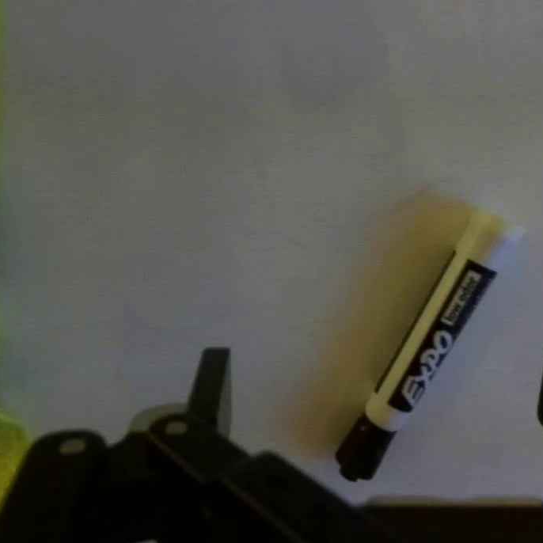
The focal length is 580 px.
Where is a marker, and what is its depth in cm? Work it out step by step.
Position in the image: (487, 242)
Endpoints: (342, 476), (501, 218)
Span in the image = sqrt((501 - 342)**2 + (476 - 218)**2) = 303 px
True span ~ 12.3 cm
Distance = focal length * true span / span in the image = 580 * 12.3 / 303 = 23.5 cm
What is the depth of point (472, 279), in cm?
21.8
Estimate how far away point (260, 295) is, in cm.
23.6
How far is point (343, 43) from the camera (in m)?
0.209
